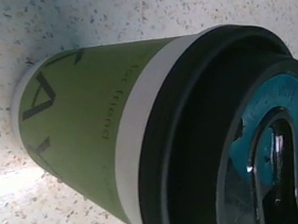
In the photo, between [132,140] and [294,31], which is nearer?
[132,140]

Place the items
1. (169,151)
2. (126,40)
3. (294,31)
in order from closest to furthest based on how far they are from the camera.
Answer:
(169,151) → (126,40) → (294,31)

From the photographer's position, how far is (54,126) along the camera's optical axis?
0.164m

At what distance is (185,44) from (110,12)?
0.119 meters

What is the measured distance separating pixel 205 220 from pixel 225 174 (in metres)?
0.014

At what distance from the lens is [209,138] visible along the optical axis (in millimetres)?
117

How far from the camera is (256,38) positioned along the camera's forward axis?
0.459 ft

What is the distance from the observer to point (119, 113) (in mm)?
132

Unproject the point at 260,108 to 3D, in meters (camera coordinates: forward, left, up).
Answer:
(0.131, -0.035, 0.001)

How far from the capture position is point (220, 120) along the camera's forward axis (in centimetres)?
11.7

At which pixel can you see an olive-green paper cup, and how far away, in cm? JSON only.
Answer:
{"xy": [93, 123], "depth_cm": 14.1}

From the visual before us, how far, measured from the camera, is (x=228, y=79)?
123 millimetres

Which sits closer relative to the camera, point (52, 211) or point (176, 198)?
point (176, 198)

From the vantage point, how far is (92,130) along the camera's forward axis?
0.141 m

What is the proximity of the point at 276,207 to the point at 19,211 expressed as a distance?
0.438ft

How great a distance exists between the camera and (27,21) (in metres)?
0.205

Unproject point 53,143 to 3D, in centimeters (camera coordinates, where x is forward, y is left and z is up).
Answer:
(16.6, 3.8, -1.3)

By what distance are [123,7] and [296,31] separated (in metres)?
0.233
